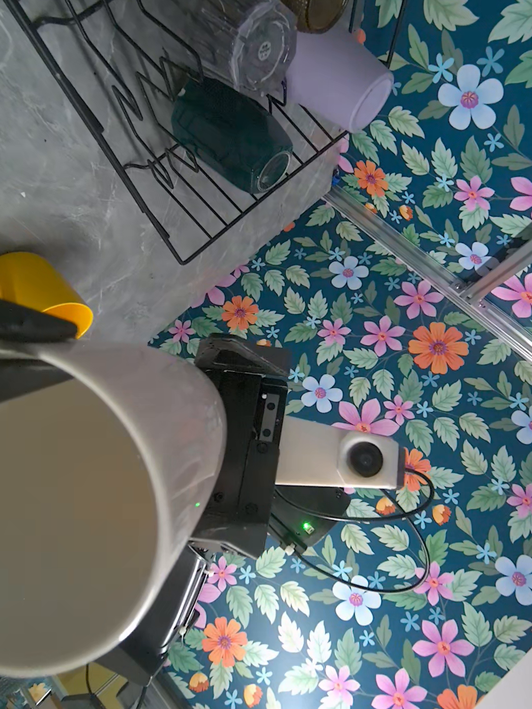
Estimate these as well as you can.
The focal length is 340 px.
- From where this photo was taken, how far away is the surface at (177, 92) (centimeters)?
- about 37.8 centimetres
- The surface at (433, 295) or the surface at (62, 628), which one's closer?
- the surface at (62, 628)
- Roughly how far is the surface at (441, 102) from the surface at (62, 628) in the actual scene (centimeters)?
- about 70.4 centimetres
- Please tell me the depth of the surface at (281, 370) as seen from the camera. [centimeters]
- about 23.7 centimetres
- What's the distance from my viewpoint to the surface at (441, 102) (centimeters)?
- about 53.0 centimetres
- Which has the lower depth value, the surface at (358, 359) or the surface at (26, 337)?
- the surface at (26, 337)
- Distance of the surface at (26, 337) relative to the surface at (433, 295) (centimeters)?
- about 87.2 centimetres
